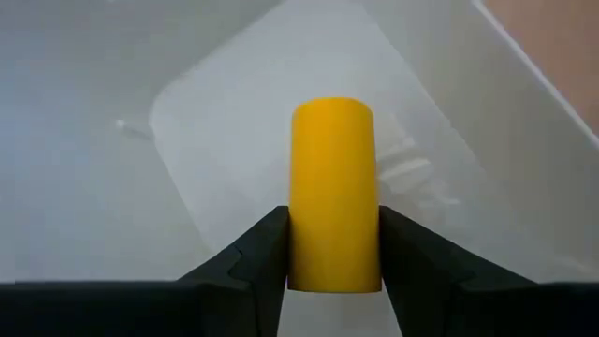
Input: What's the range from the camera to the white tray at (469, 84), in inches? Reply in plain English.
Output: In this image, the depth of the white tray at (469, 84) is roughly 5.1 in.
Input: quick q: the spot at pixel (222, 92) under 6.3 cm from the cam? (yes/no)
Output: no
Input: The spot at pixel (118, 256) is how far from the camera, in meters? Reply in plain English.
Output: Relative to the camera, the spot at pixel (118, 256) sits at a depth of 0.144 m.
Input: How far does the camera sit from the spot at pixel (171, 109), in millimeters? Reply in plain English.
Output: Along the camera's viewing axis, the spot at pixel (171, 109) is 159 mm out.
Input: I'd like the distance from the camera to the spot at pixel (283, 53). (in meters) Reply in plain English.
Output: Relative to the camera, the spot at pixel (283, 53) sits at a depth of 0.150 m.
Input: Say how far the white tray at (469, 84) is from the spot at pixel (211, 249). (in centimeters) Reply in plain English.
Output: Measured point to point, the white tray at (469, 84) and the spot at pixel (211, 249) are 14.0 cm apart.
